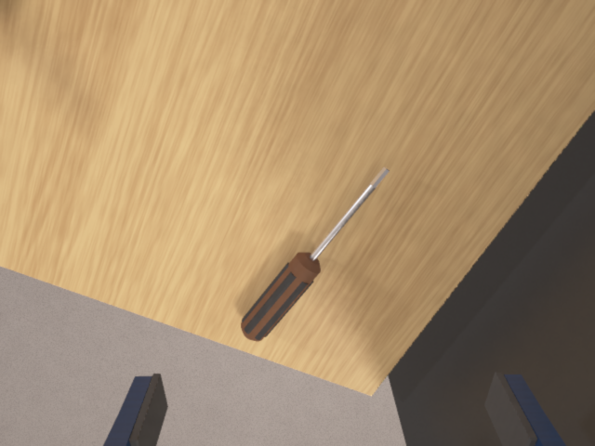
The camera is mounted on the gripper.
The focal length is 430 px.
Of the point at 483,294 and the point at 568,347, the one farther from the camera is the point at 483,294.
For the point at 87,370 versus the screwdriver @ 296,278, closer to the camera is the screwdriver @ 296,278.
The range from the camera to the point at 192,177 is 198 millimeters.
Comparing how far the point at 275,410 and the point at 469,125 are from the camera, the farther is the point at 275,410.
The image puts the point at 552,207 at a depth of 224 millimeters.
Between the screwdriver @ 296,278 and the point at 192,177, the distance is 68 millimeters.
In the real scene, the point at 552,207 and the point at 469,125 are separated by 77 millimeters, point to point.
